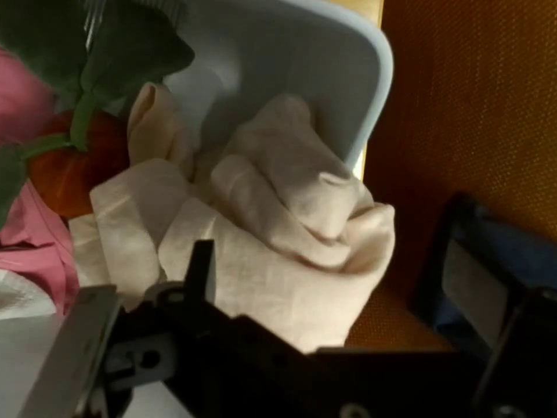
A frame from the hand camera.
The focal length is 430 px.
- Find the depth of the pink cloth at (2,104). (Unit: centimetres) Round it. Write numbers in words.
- Thirty centimetres.
